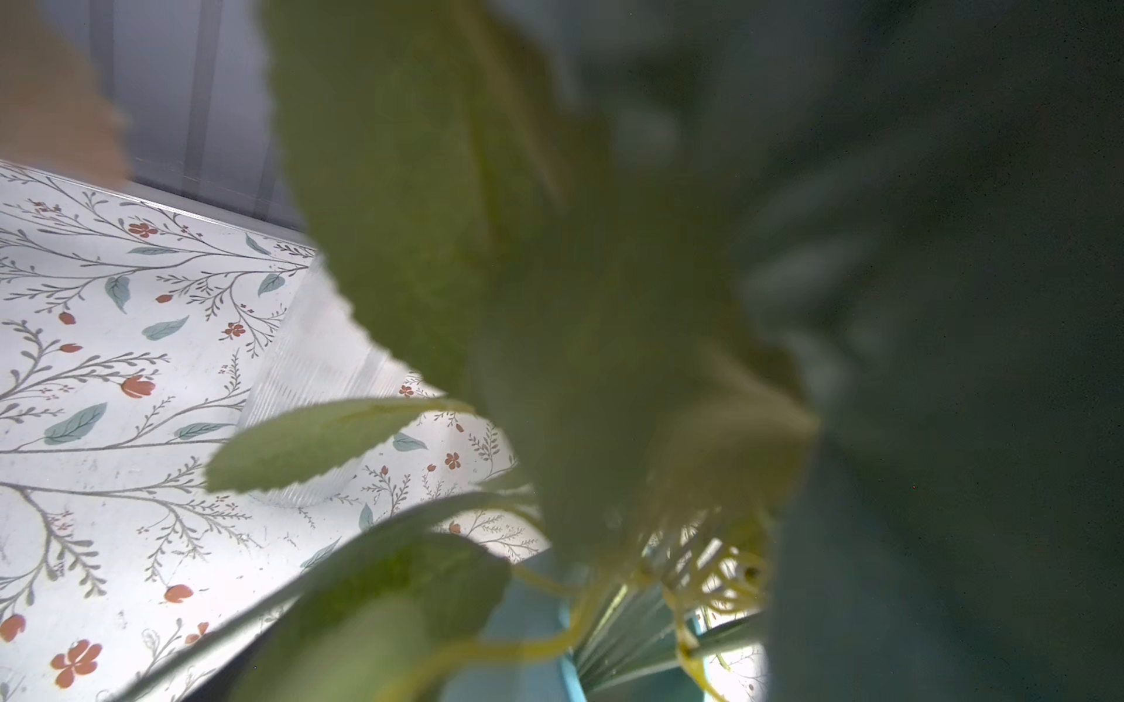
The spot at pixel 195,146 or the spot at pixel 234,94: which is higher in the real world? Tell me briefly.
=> The one that's higher is the spot at pixel 234,94.
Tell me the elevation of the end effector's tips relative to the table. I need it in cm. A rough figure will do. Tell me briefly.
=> The tool tip's height over the table is 25 centimetres.
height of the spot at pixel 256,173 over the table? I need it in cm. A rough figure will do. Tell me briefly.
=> The spot at pixel 256,173 is 3 centimetres above the table.
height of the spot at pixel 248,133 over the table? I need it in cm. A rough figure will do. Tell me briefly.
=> The spot at pixel 248,133 is 7 centimetres above the table.
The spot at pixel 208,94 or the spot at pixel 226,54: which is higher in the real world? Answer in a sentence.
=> Of the spot at pixel 208,94 and the spot at pixel 226,54, the spot at pixel 226,54 is higher.
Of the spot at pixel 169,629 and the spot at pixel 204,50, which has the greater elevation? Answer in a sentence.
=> Of the spot at pixel 169,629 and the spot at pixel 204,50, the spot at pixel 204,50 is higher.
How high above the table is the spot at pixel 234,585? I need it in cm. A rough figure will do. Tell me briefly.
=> The spot at pixel 234,585 is 0 centimetres above the table.
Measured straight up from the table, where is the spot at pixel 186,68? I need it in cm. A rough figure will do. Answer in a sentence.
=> Measured up from the table, the spot at pixel 186,68 is at 10 centimetres.
